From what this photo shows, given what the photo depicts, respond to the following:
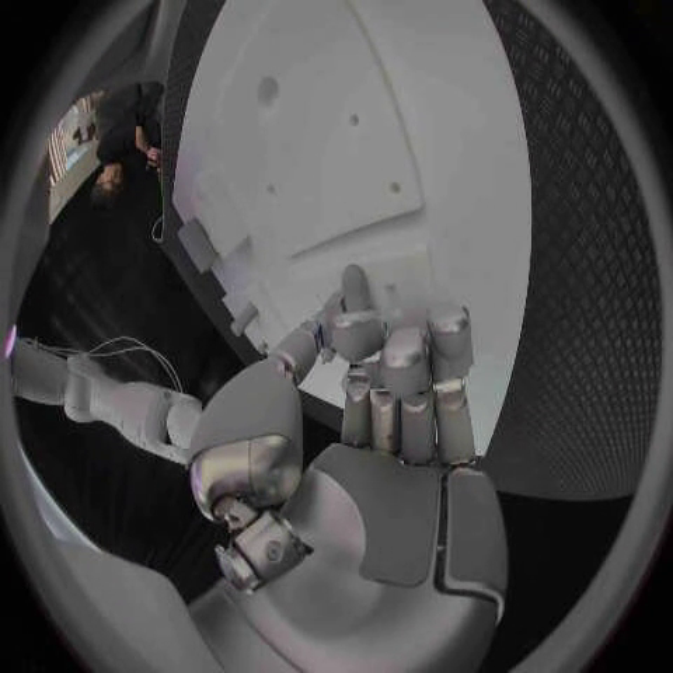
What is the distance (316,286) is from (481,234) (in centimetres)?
11.5

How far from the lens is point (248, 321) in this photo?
0.218m

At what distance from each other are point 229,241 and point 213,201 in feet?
0.113

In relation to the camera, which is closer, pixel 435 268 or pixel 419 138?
pixel 419 138

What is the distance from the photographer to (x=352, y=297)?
0.370ft

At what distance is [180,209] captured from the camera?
215mm

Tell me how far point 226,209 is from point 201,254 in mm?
99

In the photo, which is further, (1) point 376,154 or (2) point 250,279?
(2) point 250,279

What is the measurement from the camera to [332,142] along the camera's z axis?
0.075 meters

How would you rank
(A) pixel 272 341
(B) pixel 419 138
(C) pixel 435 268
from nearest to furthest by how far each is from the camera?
1. (B) pixel 419 138
2. (C) pixel 435 268
3. (A) pixel 272 341

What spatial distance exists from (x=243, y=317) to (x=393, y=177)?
20.2 centimetres

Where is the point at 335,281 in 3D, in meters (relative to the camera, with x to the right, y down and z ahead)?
(-0.003, -0.031, 0.132)

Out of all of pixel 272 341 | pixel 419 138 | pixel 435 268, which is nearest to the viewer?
pixel 419 138

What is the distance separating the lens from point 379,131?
0.063m

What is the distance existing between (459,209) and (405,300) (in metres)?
0.052

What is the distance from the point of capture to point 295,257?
15.1 cm

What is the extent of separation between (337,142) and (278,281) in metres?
0.130

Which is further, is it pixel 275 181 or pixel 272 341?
pixel 272 341

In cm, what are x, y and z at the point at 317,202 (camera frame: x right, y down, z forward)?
(-1.3, -6.3, 10.2)

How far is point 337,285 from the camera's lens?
134 mm

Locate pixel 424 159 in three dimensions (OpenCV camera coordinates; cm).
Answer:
(3.7, -6.3, 6.6)

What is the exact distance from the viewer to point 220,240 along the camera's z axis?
0.488ft

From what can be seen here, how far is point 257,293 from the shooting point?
0.206 metres
